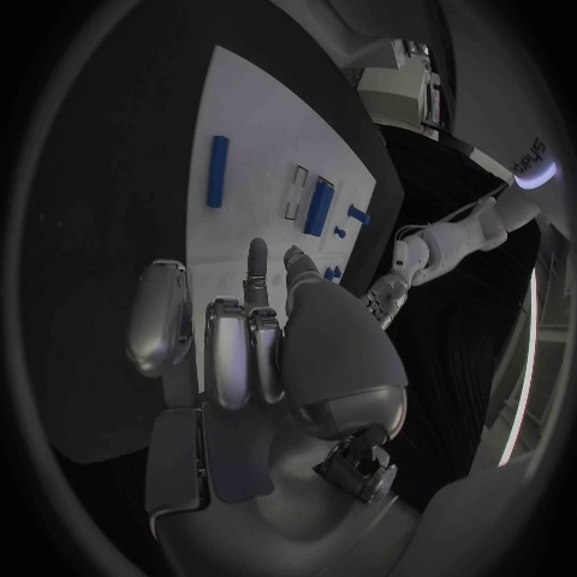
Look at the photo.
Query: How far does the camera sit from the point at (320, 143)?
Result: About 19.0 cm.
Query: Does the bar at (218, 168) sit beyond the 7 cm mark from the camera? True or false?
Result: True.
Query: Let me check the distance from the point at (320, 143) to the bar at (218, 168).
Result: About 15.1 cm.
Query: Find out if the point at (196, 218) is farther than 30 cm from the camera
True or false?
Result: False.
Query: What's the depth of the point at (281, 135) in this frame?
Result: About 15.3 cm.
